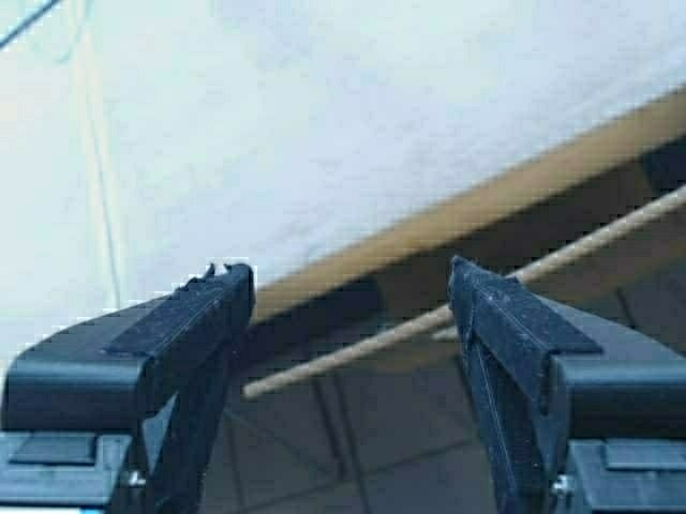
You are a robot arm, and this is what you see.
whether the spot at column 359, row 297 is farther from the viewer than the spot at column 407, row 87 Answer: yes
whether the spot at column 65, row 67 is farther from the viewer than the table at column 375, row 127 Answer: yes
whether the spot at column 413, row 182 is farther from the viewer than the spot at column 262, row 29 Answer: no
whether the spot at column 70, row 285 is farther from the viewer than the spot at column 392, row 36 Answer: yes
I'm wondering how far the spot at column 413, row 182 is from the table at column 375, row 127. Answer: 2.6 inches
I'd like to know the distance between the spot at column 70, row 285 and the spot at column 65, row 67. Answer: 10.8 inches
